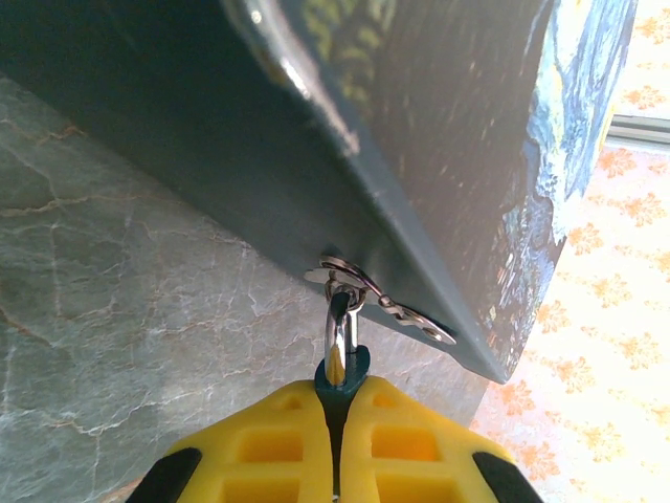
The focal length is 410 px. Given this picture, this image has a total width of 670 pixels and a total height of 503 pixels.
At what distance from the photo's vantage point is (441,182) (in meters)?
0.062

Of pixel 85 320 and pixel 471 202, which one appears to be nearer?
pixel 471 202

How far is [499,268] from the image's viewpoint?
0.314ft

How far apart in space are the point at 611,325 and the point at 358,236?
2.337 feet

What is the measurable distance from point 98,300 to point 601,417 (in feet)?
2.320

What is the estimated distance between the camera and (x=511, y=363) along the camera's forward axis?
0.454 ft

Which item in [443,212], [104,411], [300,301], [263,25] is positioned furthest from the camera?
[300,301]

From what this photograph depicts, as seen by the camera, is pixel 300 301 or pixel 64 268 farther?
pixel 300 301

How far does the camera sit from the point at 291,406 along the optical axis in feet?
0.264

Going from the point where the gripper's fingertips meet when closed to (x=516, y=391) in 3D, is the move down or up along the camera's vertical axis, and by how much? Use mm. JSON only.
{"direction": "down", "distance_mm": 188}

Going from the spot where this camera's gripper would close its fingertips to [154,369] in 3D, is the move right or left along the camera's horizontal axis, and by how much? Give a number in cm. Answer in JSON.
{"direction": "left", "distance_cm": 5.5}

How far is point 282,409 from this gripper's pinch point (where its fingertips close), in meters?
0.019

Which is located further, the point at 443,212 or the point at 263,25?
the point at 443,212

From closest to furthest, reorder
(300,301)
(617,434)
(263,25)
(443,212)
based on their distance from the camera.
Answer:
(263,25) < (443,212) < (300,301) < (617,434)

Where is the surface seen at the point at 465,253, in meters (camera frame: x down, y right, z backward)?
(0.000, 0.025, -0.077)

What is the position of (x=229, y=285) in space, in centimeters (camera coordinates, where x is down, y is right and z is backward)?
(1.1, -3.4, -13.9)

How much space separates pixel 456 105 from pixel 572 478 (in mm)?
715

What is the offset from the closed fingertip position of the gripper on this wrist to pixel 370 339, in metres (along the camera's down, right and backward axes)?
(0.015, 0.022, -0.144)

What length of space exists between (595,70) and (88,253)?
138 mm

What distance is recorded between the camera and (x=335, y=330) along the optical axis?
84mm

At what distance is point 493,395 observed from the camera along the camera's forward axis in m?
0.670

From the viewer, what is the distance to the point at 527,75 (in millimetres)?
74

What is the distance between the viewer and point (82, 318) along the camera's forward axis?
4.07 inches

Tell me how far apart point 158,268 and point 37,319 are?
0.031 metres

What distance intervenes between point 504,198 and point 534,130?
17mm

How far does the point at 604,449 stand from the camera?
58.2 cm

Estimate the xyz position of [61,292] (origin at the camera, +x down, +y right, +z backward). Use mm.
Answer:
(10, -64, -97)
